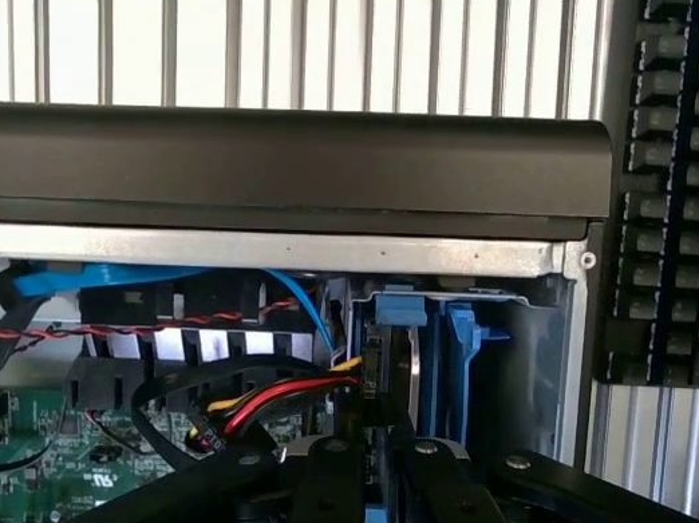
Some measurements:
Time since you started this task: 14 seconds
**Question:** what depth is pixel (684,384) at
(Unit: mm)
**Answer:** 310 mm

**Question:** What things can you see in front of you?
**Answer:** An open computer case, cables, a circuit board and a keyboard

**Question:** Please tell me the depth of the blue bay rails located at (457,353) as seen from the camera. (Unit: mm)
**Answer:** 208 mm

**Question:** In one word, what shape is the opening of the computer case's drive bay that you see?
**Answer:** Rectangular

**Question:** Can you tell if pixel (434,230) is closer to the camera than pixel (193,27)? Yes or no?
**Answer:** Yes

**Question:** Depth check: is pixel (50,121) in front of the point located at (386,381) from the camera's point of view? Yes or no?
**Answer:** Yes

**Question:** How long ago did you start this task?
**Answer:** 14 seconds

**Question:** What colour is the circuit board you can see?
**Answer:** Green

